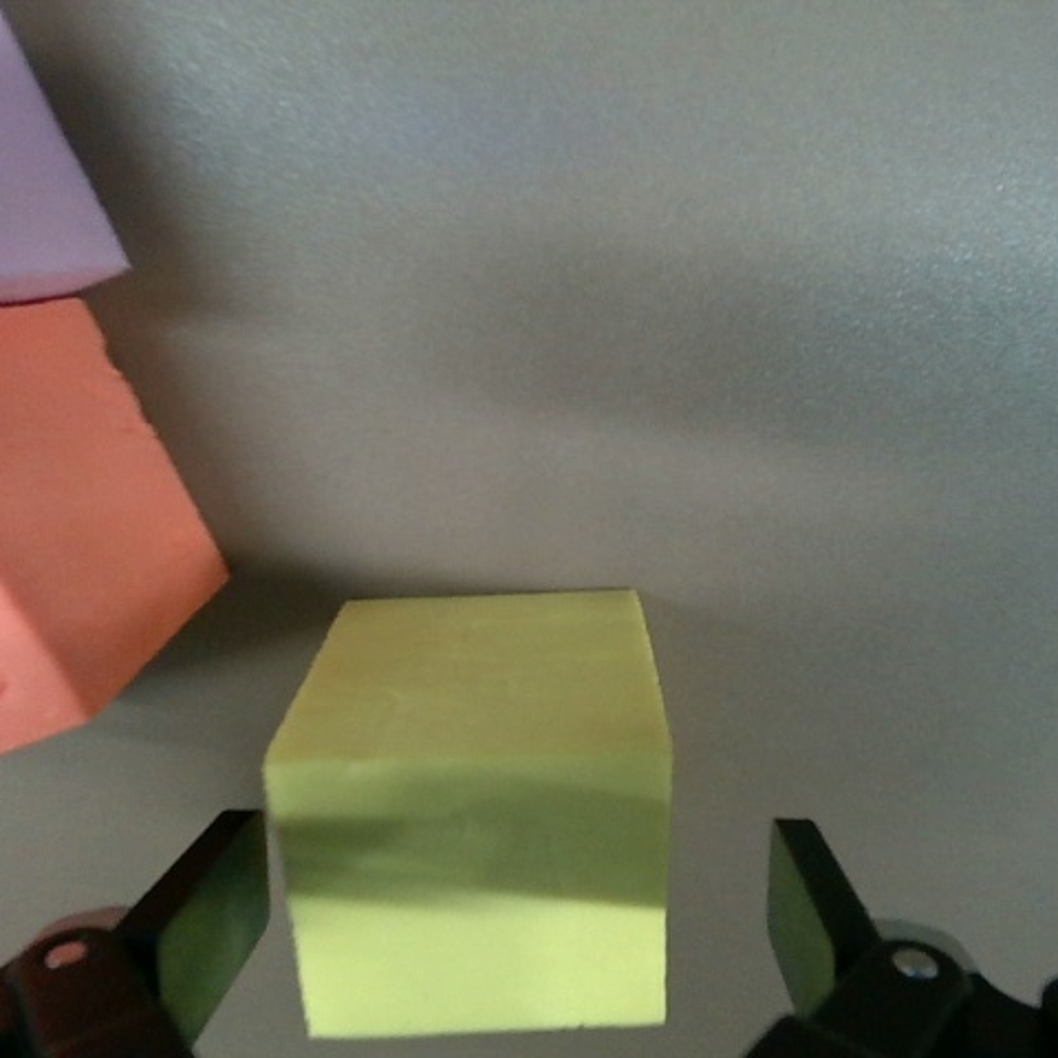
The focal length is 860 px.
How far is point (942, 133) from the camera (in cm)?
15.7
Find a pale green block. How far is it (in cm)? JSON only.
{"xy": [466, 772], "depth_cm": 13.2}
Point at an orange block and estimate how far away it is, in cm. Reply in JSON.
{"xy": [40, 549], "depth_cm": 12.8}
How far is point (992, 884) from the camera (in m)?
0.220
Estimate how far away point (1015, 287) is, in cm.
16.7
